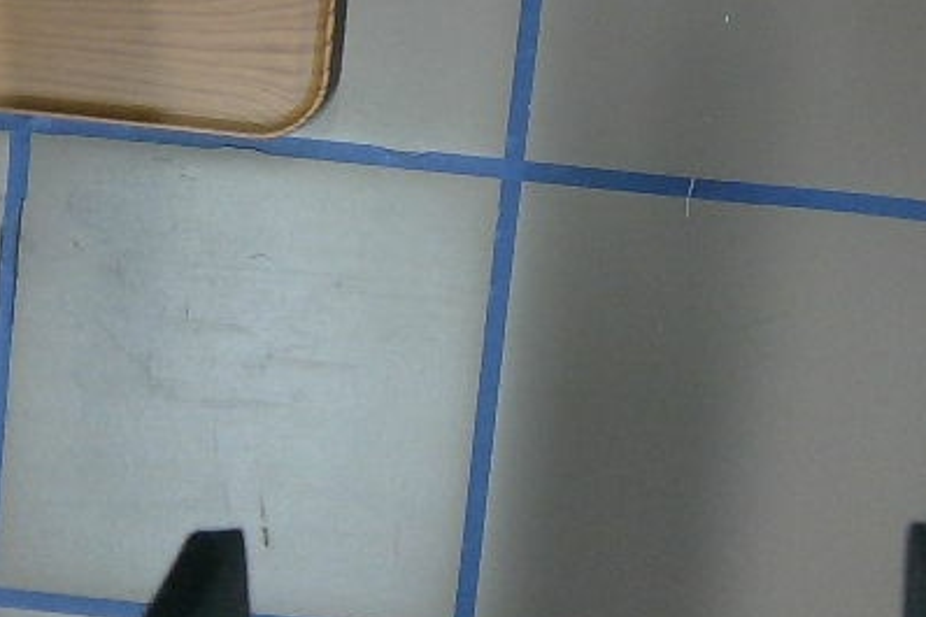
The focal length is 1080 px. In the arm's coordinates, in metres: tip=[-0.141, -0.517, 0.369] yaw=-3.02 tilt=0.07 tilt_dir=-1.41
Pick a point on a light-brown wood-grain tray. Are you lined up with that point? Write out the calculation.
Light-brown wood-grain tray: pixel (187, 19)
Spot straight below the gripper: (514, 253)
Error right in the image ≈ -0.158 m
Error up in the image ≈ 0.116 m
Image right, in the arm's axes = (cos(yaw), sin(yaw)) = (cos(-3.02), sin(-3.02)) = (-0.993, -0.121)
Image up, in the arm's axes = (-sin(yaw), cos(yaw)) = (0.121, -0.993)
Move = error right * image right + error up * image up = -0.158 * (-0.993, -0.121) + 0.116 * (0.121, -0.993) = (0.171, -0.096) m
Target = tip + move = (-0.141, -0.517) + (0.171, -0.096) = (0.030, -0.613) m
Distance to move = sqrt(0.171^2 + (-0.096)^2) = 0.196 m
Lined up (within 0.02 m)? 0.196 >= 0.02, so no
